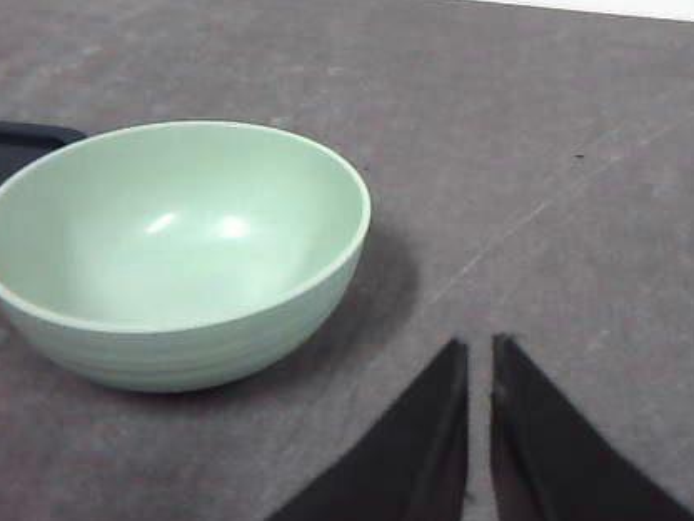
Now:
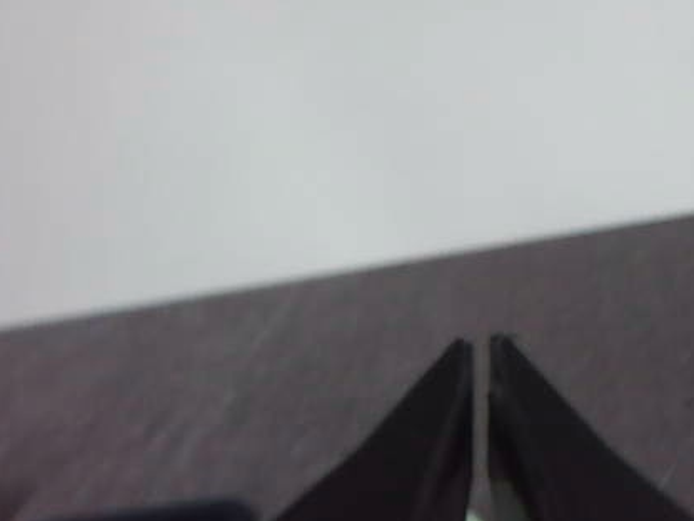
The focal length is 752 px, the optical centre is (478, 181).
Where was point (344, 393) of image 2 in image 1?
[222, 74]
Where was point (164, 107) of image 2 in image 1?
out of view
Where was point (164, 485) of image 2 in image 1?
out of view
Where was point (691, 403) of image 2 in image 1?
[583, 156]
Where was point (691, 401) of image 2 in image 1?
[583, 155]
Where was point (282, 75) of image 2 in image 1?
out of view
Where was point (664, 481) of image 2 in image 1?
[540, 208]
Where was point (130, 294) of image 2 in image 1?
out of view
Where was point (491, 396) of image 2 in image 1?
on the gripper
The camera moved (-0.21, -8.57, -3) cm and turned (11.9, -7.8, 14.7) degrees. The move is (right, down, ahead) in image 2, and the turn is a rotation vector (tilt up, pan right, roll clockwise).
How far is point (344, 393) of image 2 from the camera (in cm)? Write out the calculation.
Same point in image 1: (222, 74)
Lens distortion: small
Corrected for the turn = (222, 74) rotated by (-11.9, 7.8, -14.7) degrees = (333, 284)
Parallax in y = 284 - 393 = -109 px
Pixels from centre = 284 - 181 = 103 px
Depth = (focal length * move down - pixels from centre * move ahead) / parallax = (752 * (-8.57) - 103 * (-3)) / (-109) = (-6444.64 - (-309)) / (-109) = -6135.64 / (-109) = 56.3 cm
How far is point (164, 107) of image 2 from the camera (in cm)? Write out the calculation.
Same point in image 1: out of view, so can't triangulate
Depth ~ 72.3 cm
